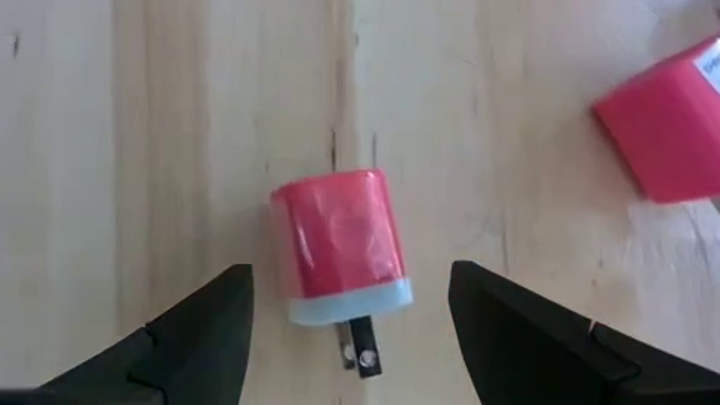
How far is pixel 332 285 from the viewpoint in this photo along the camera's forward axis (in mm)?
113

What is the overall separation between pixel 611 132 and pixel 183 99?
0.135 metres

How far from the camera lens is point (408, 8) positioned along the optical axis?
158 millimetres

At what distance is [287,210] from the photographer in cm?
11.6

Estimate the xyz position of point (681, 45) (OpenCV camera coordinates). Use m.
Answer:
(0.111, -0.055, 0.179)

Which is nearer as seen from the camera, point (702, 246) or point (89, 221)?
point (89, 221)

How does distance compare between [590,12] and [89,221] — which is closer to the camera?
[89,221]

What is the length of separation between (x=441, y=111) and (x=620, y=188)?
65 millimetres

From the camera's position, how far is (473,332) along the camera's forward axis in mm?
95

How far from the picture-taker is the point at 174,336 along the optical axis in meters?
0.069

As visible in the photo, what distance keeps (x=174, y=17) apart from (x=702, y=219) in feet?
0.600

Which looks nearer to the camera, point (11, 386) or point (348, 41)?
point (11, 386)

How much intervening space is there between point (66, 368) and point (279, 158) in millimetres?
82

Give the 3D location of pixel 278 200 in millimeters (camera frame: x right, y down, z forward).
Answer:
(-20, -1, 119)

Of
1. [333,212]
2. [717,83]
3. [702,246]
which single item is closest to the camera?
[333,212]

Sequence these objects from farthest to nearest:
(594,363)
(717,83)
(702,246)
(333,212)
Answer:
1. (702,246)
2. (717,83)
3. (333,212)
4. (594,363)

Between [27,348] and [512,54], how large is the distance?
0.169m

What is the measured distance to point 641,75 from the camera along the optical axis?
16.2cm

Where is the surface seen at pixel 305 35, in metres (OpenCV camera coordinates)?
(-0.017, -0.051, 0.150)

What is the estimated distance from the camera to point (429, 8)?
0.160 meters

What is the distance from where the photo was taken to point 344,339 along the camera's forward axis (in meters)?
0.139

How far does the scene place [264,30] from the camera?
14.7 cm

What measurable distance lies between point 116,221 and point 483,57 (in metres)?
0.124
